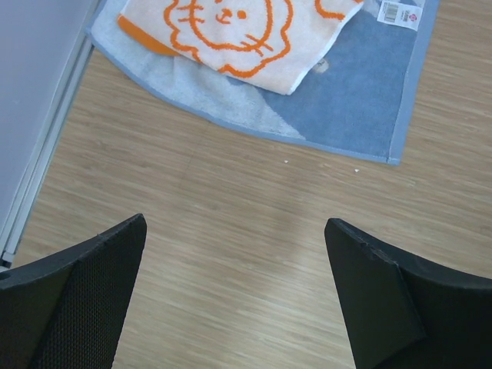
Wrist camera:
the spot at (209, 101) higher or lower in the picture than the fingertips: higher
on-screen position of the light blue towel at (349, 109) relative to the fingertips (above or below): above
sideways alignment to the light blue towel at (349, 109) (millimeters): right by 127
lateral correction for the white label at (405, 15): right
